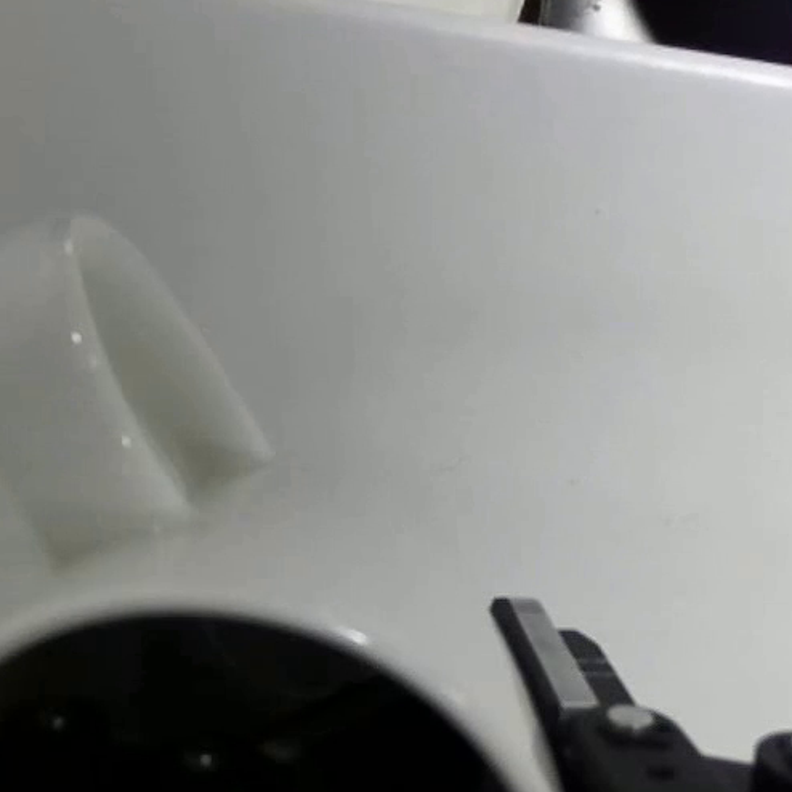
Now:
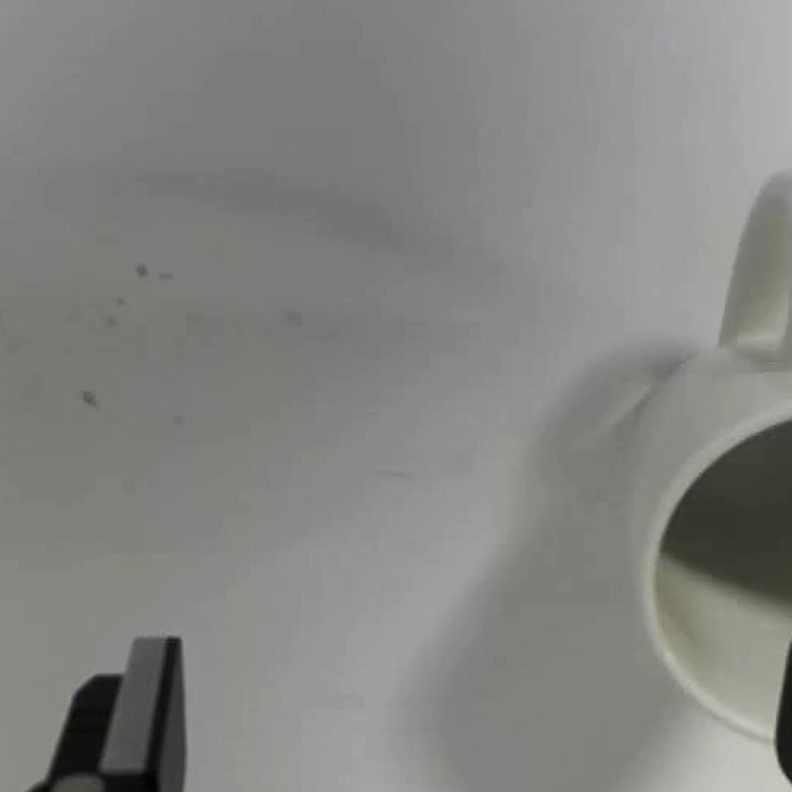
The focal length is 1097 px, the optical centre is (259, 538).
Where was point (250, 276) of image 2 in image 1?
out of view
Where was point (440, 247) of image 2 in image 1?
out of view
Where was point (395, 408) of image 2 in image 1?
out of view
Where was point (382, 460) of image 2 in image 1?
out of view
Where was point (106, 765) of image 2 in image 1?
on the gripper
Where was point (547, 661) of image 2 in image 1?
out of view
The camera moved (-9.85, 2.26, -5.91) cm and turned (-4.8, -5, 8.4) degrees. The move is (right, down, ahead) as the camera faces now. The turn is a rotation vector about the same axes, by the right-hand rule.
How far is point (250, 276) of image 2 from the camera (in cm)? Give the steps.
Same point in image 1: out of view, so can't triangulate
Depth ≈ 29.3 cm
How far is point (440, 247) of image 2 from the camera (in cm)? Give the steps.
Same point in image 1: out of view, so can't triangulate
Depth ≈ 28.1 cm
